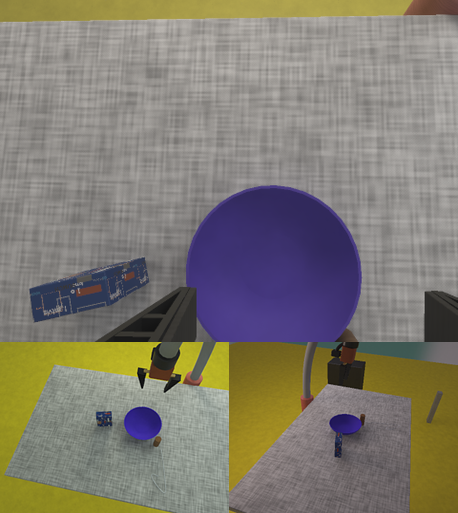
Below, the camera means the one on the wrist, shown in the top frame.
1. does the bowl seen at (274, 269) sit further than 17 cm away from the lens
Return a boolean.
true
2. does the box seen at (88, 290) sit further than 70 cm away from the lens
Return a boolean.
false
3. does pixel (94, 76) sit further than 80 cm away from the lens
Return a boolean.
false
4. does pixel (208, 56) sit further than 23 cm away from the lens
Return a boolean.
true
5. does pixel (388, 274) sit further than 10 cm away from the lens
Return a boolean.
true
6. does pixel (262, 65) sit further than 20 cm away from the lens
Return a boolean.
true
